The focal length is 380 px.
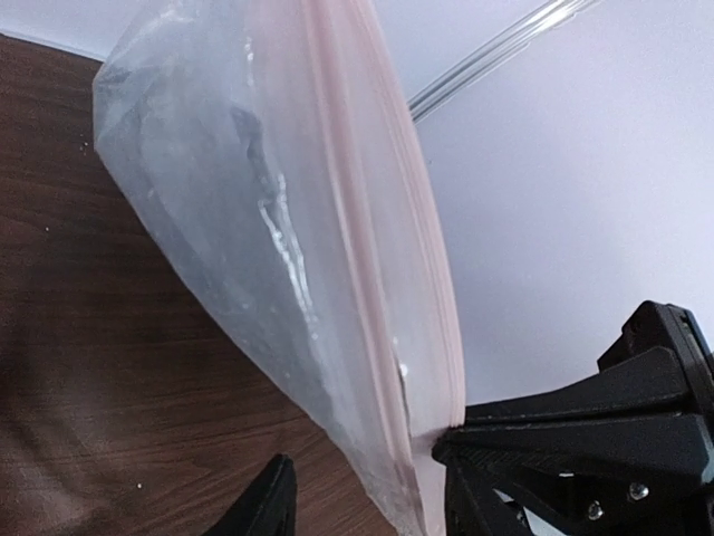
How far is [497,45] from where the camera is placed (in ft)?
1.835

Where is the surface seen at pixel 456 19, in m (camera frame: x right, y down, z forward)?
(0.146, -0.418, 0.494)

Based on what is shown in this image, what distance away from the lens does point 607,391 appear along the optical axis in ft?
0.295

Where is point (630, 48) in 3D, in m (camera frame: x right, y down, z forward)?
(0.445, -0.388, 0.440)

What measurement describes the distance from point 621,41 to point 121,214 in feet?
2.470

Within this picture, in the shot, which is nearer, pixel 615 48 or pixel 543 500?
pixel 543 500

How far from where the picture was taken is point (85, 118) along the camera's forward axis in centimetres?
26.5

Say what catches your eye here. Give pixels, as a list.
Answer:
- pinkish zipper [366, 257]

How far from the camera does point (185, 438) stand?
8.89 inches

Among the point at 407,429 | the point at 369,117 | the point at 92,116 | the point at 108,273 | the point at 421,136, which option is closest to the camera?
the point at 369,117

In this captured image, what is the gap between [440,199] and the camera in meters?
0.635

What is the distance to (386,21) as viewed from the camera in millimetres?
459

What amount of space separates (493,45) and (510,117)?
147mm

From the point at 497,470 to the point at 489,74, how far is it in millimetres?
686

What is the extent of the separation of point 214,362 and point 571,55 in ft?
2.288

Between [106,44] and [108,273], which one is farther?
[106,44]

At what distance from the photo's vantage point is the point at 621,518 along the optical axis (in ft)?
0.274

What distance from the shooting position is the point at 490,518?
6.1cm
